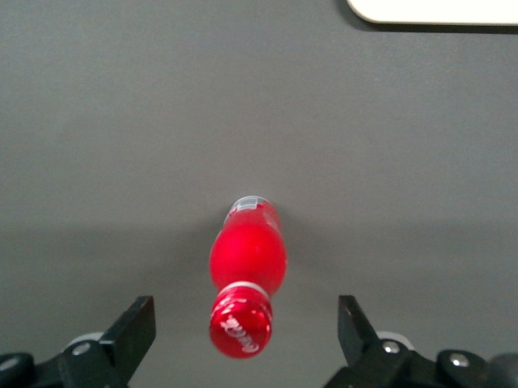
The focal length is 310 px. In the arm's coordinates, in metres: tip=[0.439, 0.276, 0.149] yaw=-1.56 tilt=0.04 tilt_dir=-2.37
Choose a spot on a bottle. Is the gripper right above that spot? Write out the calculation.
Bottle: pixel (247, 252)
Going straight down, the gripper lands at: (243, 301)
Offset right in the image ~ 0.001 m
Offset up in the image ~ 0.014 m
Image right, in the arm's axes = (cos(yaw), sin(yaw)) = (cos(-1.56), sin(-1.56)) = (0.011, -1.000)
Image up, in the arm's axes = (-sin(yaw), cos(yaw)) = (1.000, 0.011)
Move = offset right * image right + offset up * image up = 0.001 * (0.011, -1.000) + 0.014 * (1.000, 0.011) = (0.014, -0.001) m
New position = tip + move = (0.439, 0.276) + (0.014, -0.001) = (0.453, 0.275) m
Length of the move = sqrt(0.014**2 + (-0.001)**2) = 0.014 m
Lined up (within 0.02 m)? 0.014 < 0.02, so yes
